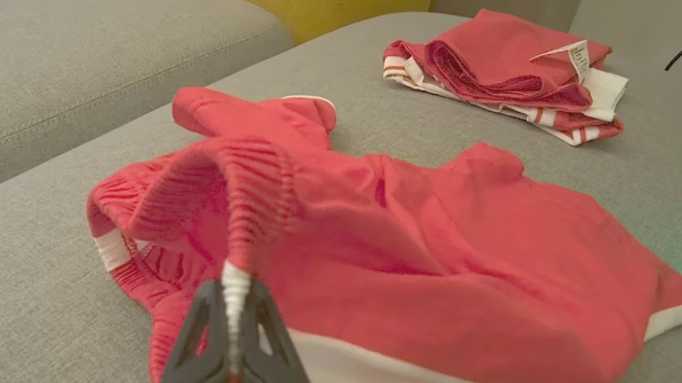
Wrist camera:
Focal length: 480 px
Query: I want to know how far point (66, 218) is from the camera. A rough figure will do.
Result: Roughly 26 cm from the viewpoint.
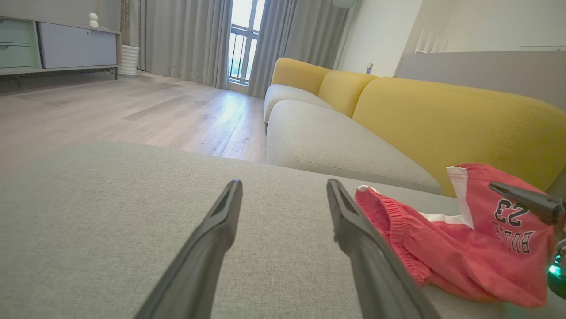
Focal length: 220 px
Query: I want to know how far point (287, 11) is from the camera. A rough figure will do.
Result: Roughly 309 cm from the viewpoint.
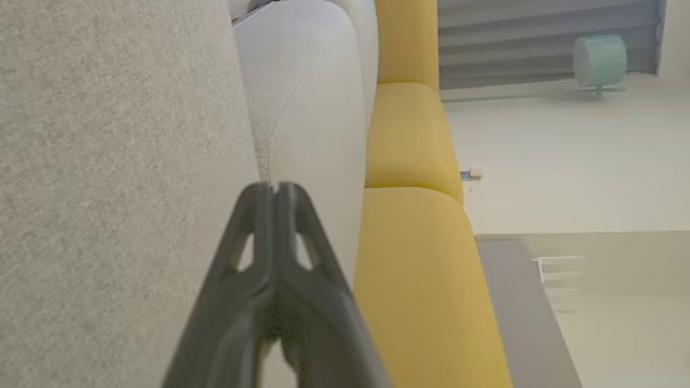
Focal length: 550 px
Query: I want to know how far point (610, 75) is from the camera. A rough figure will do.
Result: Roughly 318 cm from the viewpoint.
